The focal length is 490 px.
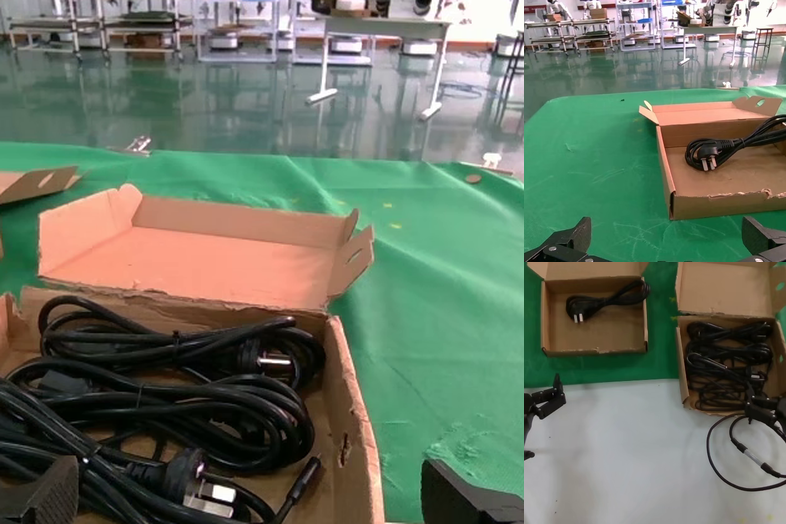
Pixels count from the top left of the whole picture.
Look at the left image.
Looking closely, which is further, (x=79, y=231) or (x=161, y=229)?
(x=161, y=229)

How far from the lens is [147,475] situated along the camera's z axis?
24.7 cm

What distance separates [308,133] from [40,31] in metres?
3.686

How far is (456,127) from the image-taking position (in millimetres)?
3221

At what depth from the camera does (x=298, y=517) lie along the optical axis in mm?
253

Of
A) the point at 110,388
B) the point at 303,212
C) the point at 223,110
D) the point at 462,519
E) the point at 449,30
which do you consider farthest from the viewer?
the point at 223,110

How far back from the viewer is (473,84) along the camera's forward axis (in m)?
4.095

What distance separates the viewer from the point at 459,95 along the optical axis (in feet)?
12.538

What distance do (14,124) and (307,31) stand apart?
2980 millimetres

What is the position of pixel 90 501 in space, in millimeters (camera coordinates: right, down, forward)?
(-90, 125, 248)

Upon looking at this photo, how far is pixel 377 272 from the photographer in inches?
18.15

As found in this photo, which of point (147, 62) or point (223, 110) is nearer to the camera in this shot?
point (223, 110)

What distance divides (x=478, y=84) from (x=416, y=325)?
4.318 m

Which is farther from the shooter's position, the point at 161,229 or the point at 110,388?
the point at 161,229

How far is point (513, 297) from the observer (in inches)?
17.08

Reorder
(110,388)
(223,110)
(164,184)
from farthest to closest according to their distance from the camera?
(223,110)
(164,184)
(110,388)

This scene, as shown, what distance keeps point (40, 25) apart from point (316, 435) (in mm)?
5824

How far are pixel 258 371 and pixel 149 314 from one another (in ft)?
0.328

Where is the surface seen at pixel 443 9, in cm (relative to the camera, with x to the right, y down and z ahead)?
(109.4, -152.7, 302.0)

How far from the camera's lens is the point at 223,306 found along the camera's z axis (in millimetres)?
347

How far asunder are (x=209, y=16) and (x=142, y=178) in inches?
184.06

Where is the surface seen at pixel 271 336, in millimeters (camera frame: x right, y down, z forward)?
(6, 48, 317)

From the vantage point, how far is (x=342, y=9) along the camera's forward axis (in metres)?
2.982
